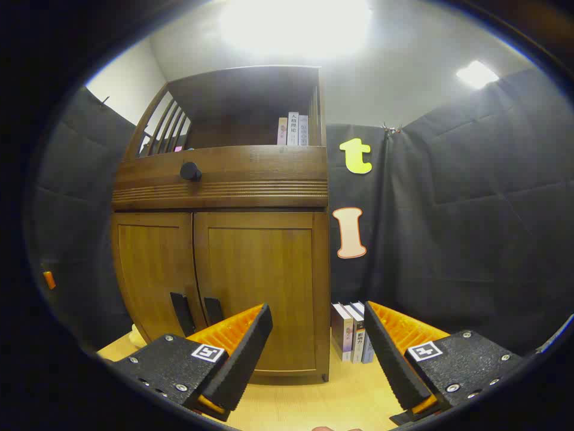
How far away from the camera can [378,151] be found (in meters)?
1.034

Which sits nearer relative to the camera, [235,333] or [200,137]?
[235,333]

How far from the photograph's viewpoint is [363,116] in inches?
42.37

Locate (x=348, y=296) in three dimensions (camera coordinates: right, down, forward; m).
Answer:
(0.372, 0.586, 1.066)

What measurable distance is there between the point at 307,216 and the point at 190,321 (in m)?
0.375

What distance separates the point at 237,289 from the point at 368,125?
129.2 cm

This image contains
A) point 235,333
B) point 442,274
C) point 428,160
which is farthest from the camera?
point 428,160

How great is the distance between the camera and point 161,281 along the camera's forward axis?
35.0 cm

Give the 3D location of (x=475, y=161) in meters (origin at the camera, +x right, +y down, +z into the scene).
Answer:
(0.656, -0.235, 0.401)

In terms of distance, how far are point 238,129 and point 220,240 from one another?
28.99 inches

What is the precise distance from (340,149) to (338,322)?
1.096 meters

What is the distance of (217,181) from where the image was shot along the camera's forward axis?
365 mm

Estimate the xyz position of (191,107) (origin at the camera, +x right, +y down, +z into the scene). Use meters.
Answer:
(-0.466, -0.555, 0.666)

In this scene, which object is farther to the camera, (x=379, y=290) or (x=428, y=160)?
(x=379, y=290)

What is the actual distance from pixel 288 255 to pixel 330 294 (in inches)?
4.98

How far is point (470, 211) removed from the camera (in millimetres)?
429

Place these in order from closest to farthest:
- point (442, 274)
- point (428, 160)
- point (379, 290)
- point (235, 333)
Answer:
point (235, 333), point (442, 274), point (428, 160), point (379, 290)

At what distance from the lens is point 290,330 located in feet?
1.138

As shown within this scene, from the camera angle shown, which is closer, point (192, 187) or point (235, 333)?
point (235, 333)

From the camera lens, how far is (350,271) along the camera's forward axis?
1076 mm

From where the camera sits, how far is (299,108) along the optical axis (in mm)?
685

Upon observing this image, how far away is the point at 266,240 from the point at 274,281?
0.303 ft

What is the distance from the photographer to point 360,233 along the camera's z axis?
42.48 inches
